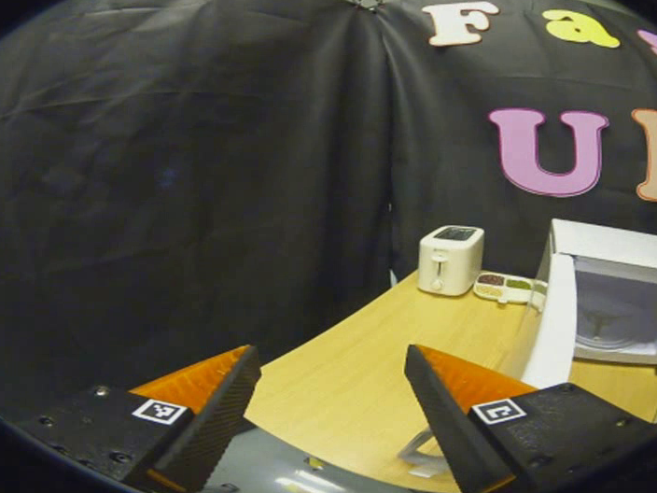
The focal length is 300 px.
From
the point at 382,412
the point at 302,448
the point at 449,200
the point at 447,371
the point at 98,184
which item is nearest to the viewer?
the point at 447,371

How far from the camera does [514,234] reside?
27.11 inches

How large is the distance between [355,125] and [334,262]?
432 millimetres

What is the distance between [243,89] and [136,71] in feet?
0.804

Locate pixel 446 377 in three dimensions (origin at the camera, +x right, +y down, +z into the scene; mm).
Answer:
(49, 63, 107)

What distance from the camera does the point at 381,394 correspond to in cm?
38.3

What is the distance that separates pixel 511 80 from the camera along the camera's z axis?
1.798ft

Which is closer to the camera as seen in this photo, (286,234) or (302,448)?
(302,448)

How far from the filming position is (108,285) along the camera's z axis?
0.466m

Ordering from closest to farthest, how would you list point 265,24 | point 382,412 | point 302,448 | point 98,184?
point 302,448, point 382,412, point 98,184, point 265,24

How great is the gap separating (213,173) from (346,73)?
0.492 meters

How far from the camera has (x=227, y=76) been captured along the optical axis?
0.516m

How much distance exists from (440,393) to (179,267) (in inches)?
22.66

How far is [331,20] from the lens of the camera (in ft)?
2.021

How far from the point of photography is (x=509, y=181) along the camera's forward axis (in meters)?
0.660

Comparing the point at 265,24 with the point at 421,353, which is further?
the point at 265,24

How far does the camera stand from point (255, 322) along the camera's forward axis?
0.687 m

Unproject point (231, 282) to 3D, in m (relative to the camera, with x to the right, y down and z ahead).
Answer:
(-0.214, 0.092, 0.631)

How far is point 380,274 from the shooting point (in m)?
0.929

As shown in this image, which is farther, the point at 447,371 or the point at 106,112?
the point at 106,112

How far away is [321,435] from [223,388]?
303mm

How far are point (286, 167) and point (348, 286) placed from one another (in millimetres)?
420

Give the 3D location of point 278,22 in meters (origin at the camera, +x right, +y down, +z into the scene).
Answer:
(-0.129, -0.632, 0.537)
